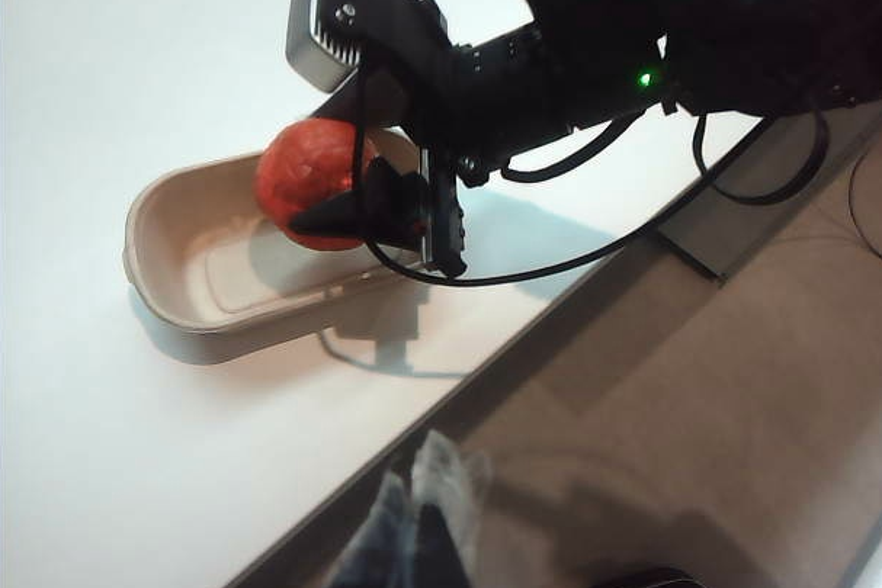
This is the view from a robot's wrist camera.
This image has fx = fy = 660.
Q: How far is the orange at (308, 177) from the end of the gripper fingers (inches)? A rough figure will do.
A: 11 in
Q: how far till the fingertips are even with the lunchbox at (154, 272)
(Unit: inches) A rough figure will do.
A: 11 in
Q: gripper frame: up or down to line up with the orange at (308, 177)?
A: down
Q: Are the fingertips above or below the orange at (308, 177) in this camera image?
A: below
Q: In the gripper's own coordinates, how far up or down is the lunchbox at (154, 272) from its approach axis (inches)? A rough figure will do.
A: down: 5 in
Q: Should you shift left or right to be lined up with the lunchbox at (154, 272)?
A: left
